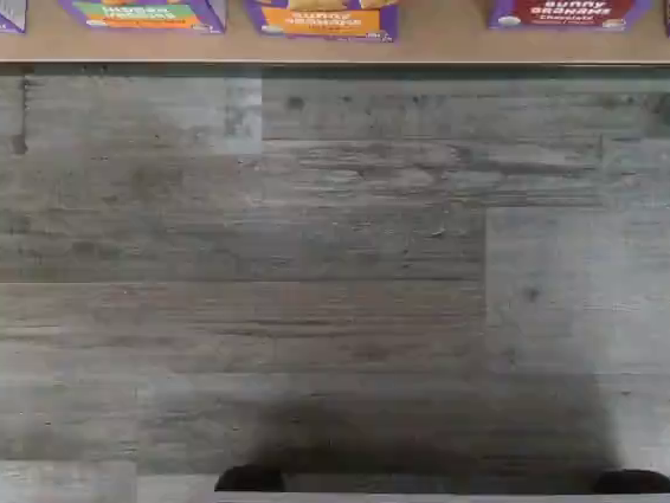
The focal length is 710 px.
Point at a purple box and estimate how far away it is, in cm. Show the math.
Location: (349, 20)
Opposite edges: (252, 21), (397, 21)
Size in the image = 397 - 252 = 145 px
Actual size ~ 13.5 cm
Distance from the camera = focal length * actual size / size in the image = 710 * 13.5 / 145 = 66.1 cm
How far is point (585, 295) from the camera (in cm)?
78.6
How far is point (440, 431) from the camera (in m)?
0.793
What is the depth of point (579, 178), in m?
0.785
